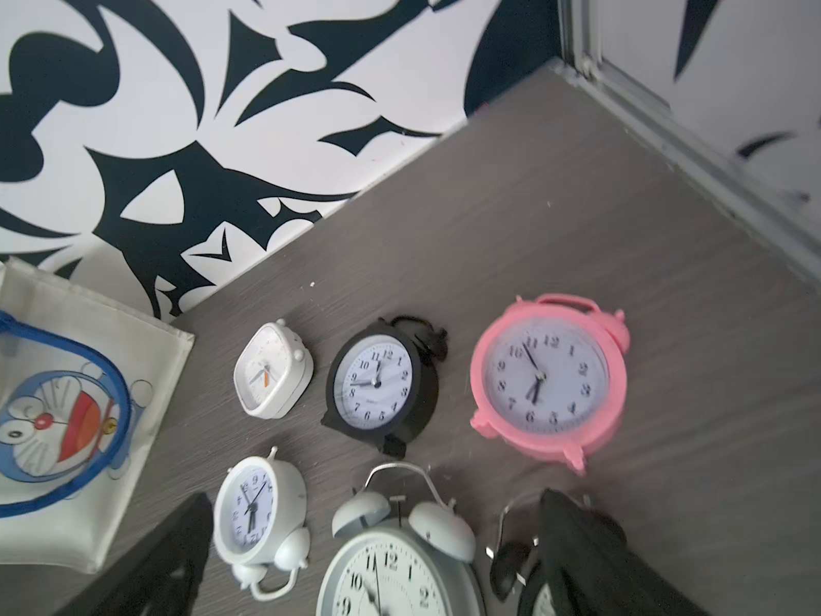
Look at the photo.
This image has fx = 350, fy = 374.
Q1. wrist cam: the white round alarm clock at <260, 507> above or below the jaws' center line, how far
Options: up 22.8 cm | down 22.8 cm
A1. down 22.8 cm

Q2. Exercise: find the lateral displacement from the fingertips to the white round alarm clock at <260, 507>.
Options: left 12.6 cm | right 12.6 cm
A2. left 12.6 cm

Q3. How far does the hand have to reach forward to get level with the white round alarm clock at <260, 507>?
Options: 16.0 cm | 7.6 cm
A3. 16.0 cm

